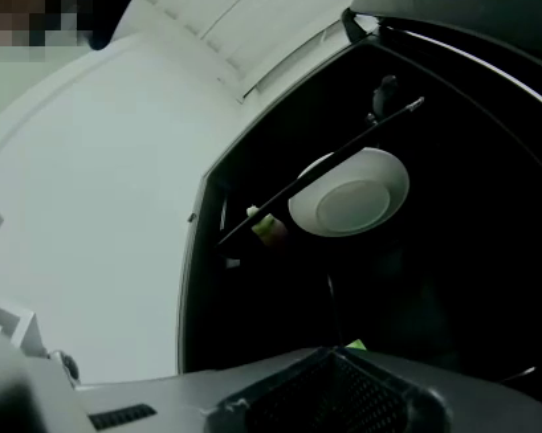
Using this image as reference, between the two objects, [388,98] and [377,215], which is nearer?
[388,98]

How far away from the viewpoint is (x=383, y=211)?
217mm

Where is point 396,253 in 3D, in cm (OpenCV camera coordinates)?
(24.3, 6.8, 33.4)

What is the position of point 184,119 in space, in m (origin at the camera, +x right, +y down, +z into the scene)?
(-0.483, -0.524, 1.093)

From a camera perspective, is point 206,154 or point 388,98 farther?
point 206,154

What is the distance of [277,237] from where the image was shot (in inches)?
11.13

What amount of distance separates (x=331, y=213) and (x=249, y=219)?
95mm

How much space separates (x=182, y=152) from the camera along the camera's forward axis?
3.167 ft

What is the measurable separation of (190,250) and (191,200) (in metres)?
0.65

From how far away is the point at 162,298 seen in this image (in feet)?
1.94

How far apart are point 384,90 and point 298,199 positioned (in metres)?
0.15

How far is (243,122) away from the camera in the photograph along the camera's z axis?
1.47 m

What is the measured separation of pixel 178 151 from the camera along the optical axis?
953mm

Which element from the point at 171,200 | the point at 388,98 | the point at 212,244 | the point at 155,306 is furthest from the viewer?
the point at 171,200

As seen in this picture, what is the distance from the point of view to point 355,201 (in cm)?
21.1

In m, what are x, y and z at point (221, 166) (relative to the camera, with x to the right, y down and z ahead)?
(-0.084, -0.085, 0.352)

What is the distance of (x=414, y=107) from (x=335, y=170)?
9.0 cm

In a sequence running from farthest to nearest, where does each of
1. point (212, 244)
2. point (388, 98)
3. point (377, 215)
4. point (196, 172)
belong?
1. point (196, 172)
2. point (212, 244)
3. point (377, 215)
4. point (388, 98)

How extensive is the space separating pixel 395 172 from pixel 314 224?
0.372 ft

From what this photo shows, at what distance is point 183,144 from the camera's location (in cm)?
99.7

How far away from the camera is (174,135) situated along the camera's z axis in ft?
3.23

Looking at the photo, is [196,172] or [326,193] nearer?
[326,193]

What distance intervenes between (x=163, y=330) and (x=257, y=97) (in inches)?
65.84
